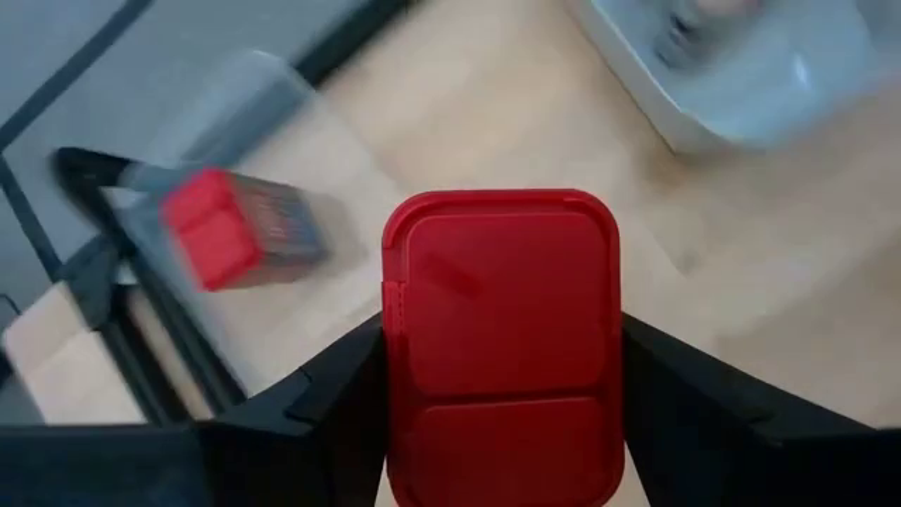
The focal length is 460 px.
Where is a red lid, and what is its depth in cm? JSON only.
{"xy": [501, 258], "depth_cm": 8.6}
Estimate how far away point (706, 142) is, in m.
0.25
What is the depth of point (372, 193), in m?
0.33
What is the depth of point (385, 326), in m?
0.09
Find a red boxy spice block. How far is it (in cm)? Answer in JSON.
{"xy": [240, 217], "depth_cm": 25.9}
